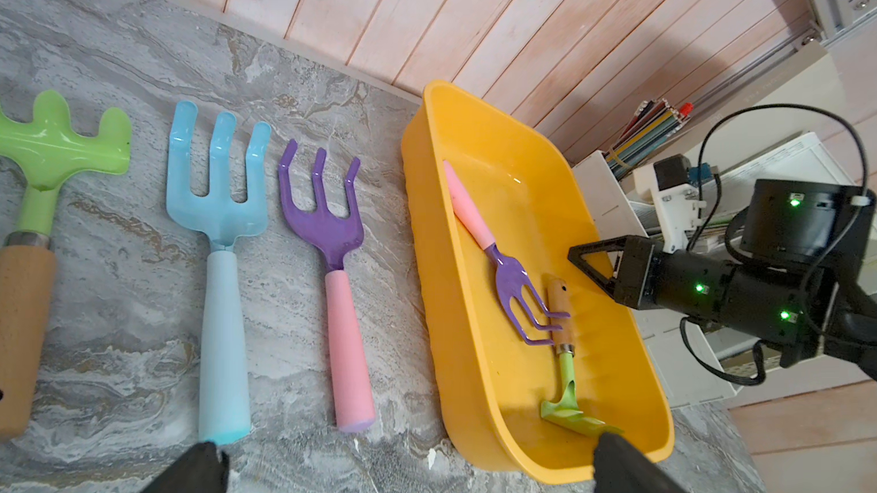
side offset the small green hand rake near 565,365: 0.16 m to the right
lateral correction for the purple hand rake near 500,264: Right
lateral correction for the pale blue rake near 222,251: Left
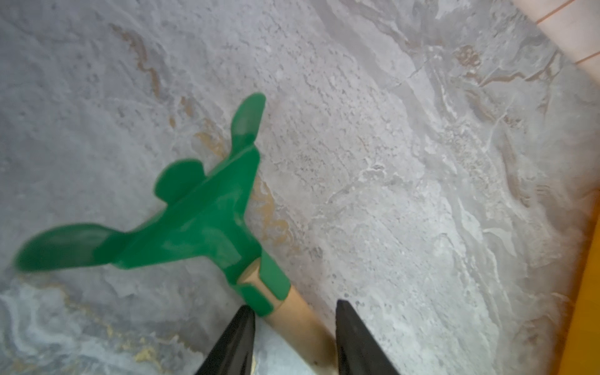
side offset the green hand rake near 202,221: 0.04 m to the left
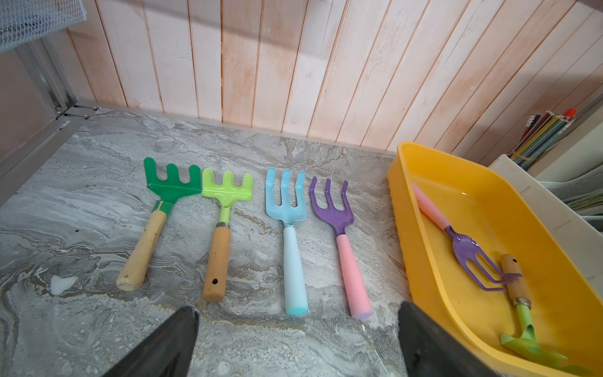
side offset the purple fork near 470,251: 0.29 m to the right
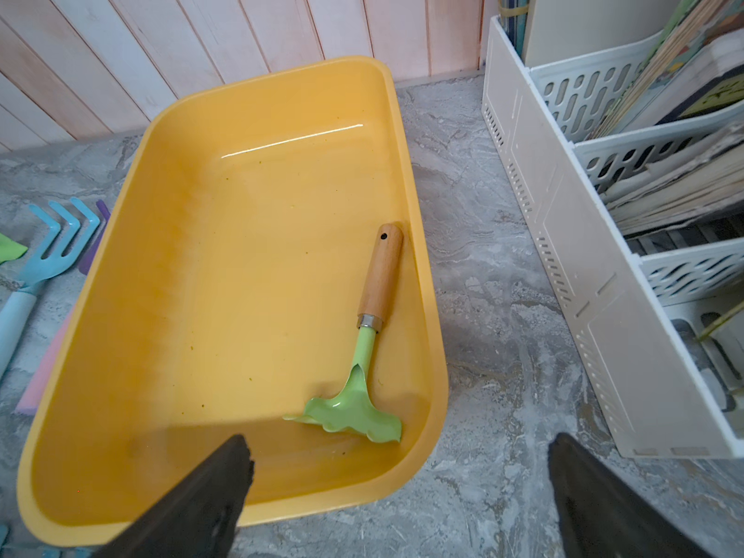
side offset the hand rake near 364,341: 0.03 m to the left
